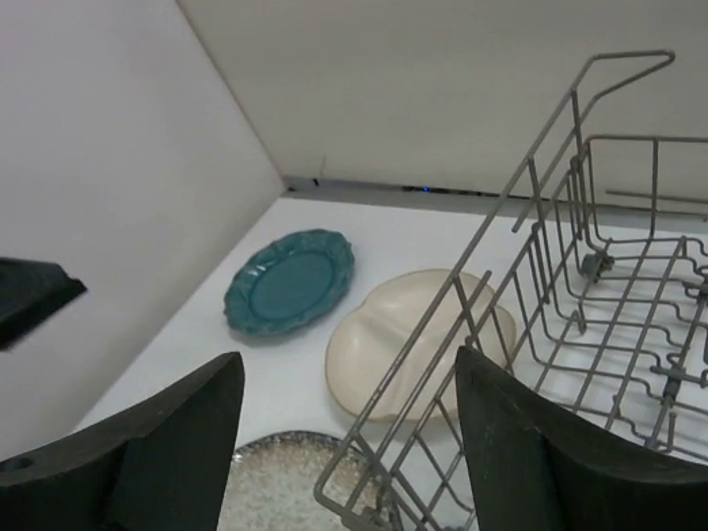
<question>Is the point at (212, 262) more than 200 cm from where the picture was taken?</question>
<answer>No</answer>
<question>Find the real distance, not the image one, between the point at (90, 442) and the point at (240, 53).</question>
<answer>Roughly 83.4 cm</answer>
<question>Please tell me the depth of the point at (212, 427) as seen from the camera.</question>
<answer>Roughly 12.0 cm</answer>
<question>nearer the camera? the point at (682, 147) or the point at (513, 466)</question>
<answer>The point at (513, 466)</answer>
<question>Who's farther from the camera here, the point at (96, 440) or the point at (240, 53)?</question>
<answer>The point at (240, 53)</answer>
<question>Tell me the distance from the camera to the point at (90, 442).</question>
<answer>Roughly 8.6 cm</answer>
